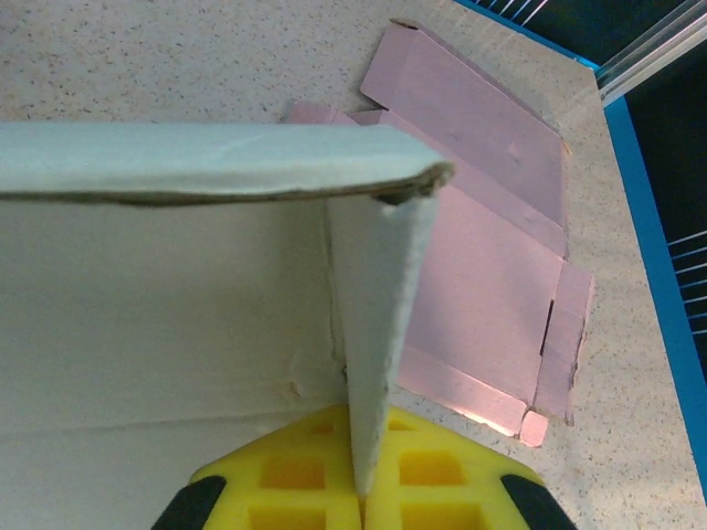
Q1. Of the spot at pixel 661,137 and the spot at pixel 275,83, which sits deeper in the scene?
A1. spot at pixel 661,137

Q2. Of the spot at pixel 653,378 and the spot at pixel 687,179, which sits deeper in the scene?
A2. spot at pixel 687,179

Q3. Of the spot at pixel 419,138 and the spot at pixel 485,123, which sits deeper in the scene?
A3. spot at pixel 485,123

